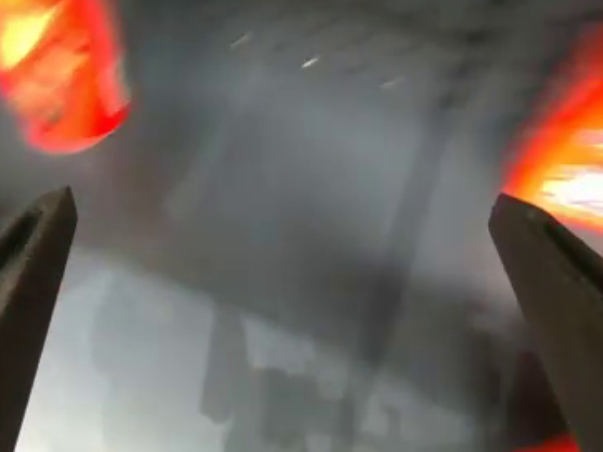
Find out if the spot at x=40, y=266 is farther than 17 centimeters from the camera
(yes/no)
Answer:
no
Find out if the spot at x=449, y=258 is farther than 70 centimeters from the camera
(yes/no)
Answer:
no
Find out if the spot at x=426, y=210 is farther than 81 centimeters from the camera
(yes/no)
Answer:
no
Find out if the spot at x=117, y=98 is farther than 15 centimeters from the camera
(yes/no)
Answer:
yes
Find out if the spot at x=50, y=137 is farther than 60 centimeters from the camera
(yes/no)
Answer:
no
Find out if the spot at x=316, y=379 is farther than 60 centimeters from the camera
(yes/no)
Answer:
no
